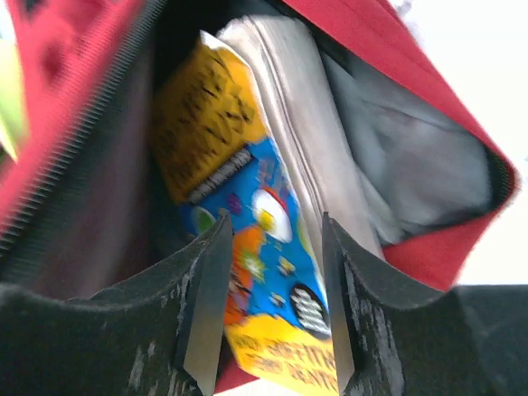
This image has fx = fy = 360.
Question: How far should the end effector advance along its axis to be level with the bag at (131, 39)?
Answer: 4.6 cm

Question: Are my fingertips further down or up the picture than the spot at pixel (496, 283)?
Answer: Up

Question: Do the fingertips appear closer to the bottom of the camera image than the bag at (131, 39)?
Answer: Yes

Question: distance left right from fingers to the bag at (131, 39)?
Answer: Left 5.4 cm

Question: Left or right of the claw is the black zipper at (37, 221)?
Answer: Left

